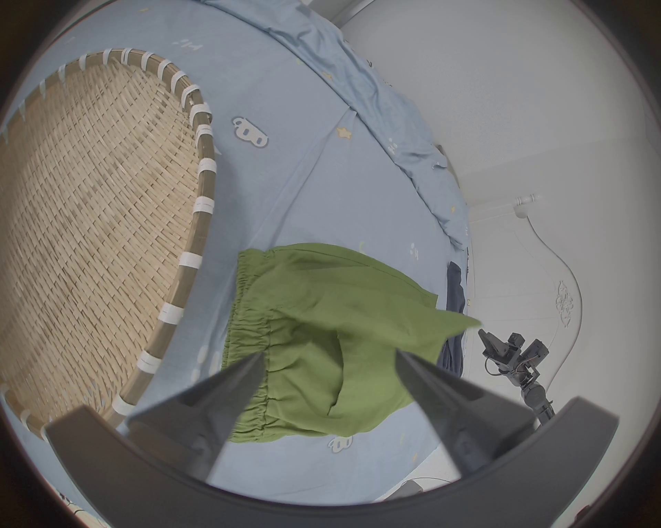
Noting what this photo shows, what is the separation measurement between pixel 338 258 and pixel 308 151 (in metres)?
0.16

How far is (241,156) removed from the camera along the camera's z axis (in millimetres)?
165

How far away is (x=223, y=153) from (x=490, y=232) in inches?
53.78

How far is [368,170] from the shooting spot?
32.4cm

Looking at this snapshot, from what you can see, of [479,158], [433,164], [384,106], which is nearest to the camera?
[384,106]

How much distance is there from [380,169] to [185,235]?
0.38 metres

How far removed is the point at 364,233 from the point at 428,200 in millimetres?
388

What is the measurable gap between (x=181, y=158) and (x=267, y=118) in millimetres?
144

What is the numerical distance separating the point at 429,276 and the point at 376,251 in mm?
259

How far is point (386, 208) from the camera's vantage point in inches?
13.55

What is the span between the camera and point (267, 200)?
18.0cm

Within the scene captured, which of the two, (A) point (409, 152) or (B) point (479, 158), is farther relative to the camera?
(B) point (479, 158)

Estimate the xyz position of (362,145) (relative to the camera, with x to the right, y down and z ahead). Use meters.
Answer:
(0.068, -0.250, 0.329)

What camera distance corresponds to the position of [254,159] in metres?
0.17

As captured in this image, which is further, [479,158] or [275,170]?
[479,158]

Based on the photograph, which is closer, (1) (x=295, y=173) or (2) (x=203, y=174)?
(2) (x=203, y=174)

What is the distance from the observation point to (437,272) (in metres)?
0.51

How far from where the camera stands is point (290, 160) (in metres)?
0.21

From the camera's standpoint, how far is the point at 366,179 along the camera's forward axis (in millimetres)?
312

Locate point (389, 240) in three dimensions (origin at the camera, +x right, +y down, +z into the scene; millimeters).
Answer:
(114, -47, 334)

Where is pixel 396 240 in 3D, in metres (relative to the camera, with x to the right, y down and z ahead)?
(0.138, -0.050, 0.355)

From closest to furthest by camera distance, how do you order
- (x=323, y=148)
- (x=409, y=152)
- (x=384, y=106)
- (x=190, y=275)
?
(x=190, y=275) → (x=323, y=148) → (x=384, y=106) → (x=409, y=152)

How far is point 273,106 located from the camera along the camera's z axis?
0.20 metres
